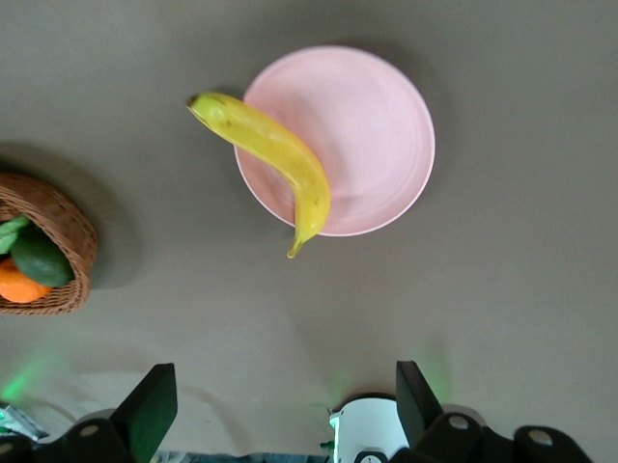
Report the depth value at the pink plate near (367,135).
approx. 37.2 cm

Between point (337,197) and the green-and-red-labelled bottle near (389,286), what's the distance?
no green-and-red-labelled bottle visible

